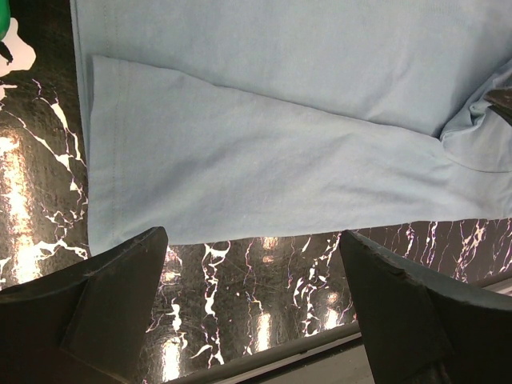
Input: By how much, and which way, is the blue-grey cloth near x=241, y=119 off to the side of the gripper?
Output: 1.3 centimeters left
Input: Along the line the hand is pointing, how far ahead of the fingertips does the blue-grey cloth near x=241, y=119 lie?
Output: 14.4 centimeters
